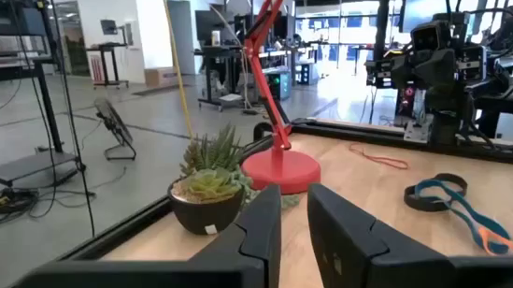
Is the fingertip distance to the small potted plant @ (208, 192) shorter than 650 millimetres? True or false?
True
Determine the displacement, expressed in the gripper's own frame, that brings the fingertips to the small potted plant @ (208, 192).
Left: 79 millimetres, then down: 131 millimetres, then forward: 229 millimetres
